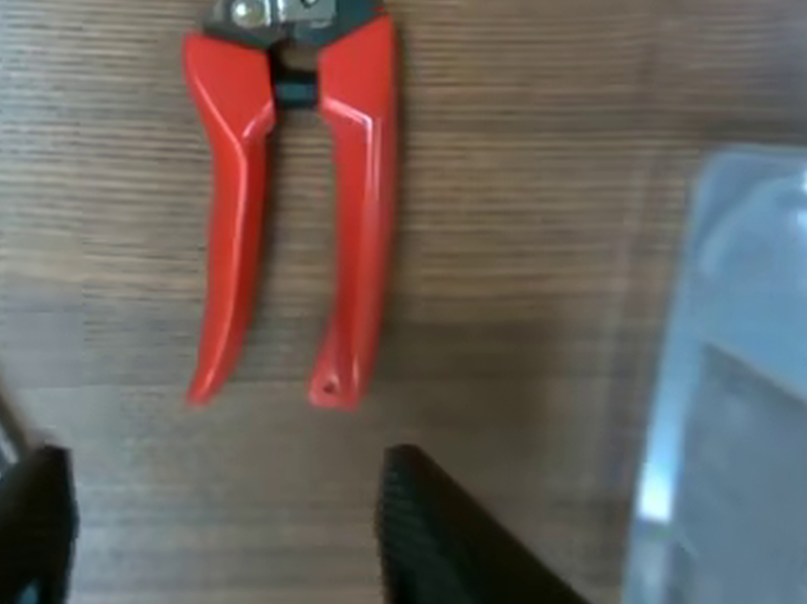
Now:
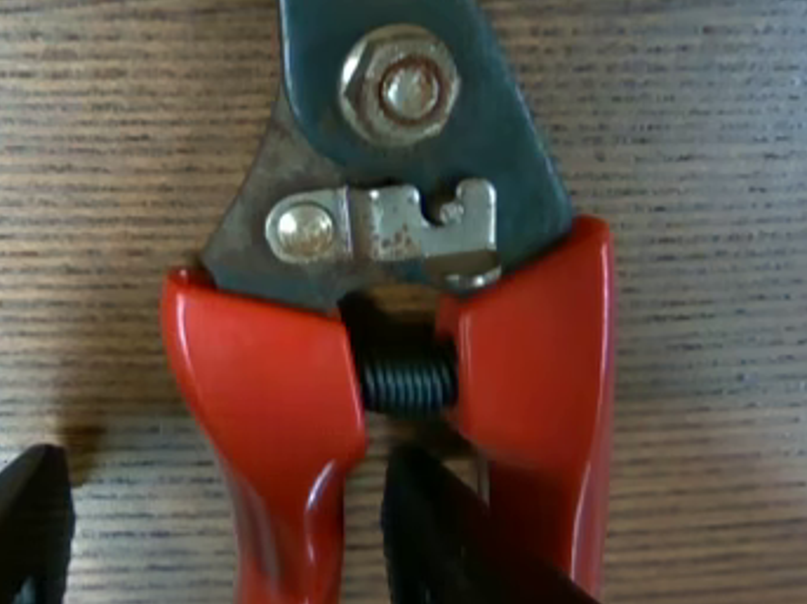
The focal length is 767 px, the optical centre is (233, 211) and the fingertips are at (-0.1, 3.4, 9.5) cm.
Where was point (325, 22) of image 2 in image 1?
out of view
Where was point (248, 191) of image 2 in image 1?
out of view
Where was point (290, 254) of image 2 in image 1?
[242, 21]
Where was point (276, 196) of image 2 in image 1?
out of view
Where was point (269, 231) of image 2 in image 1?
[233, 10]
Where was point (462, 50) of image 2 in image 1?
out of view
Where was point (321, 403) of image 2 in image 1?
[253, 88]
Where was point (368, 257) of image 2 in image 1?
[277, 22]
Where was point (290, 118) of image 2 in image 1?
out of view
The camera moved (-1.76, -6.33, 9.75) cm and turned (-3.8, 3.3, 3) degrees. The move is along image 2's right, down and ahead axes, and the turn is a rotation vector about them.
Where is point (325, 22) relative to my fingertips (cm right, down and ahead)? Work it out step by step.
In image 1: out of view, so can't triangulate
Depth by eye ≈ 7.7 cm
Right of the camera = (x − centre x) × depth ÷ focal length = (325 − 233) × 7.7 ÷ 767 = 0.9 cm
Down from the camera = (y − centre y) × depth ÷ focal length = (22 − 211) × 7.7 ÷ 767 = -1.9 cm
Offset = (right, down, depth) − fingertips = (0.9, -1.9, 7.7) − (-0.1, 3.4, 9.5) = (1.0, -5.3, -1.8) cm
Would the fingertips close on that exact spot? no
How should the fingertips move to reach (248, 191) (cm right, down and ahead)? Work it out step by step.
In image 1: out of view, so can't triangulate
Depth by eye ≈ 8.3 cm
Right of the camera = (x − centre x) × depth ÷ focal length = (248 − 233) × 8.3 ÷ 767 = 0.2 cm
Down from the camera = (y − centre y) × depth ÷ focal length = (191 − 211) × 8.3 ÷ 767 = -0.2 cm
Offset = (right, down, depth) − fingertips = (0.2, -0.2, 8.3) − (-0.1, 3.4, 9.5) = (0.3, -3.6, -1.2) cm
Would the fingertips close on that exact spot? no
